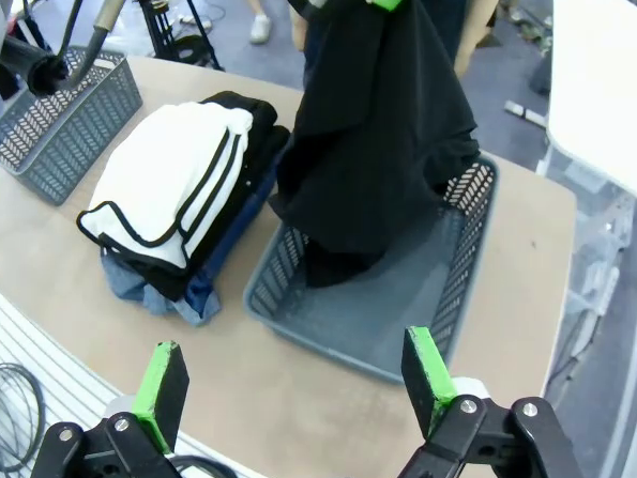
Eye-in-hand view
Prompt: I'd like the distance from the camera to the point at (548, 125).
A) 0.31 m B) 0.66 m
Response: B

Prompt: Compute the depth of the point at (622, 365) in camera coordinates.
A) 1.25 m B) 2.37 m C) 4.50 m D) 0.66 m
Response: A

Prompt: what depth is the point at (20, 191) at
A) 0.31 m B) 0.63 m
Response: B

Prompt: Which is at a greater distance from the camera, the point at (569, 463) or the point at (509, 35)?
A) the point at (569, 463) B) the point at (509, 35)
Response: B

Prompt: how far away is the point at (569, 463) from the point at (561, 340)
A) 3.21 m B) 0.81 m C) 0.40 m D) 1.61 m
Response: D

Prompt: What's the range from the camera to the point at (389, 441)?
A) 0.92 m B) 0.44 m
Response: B

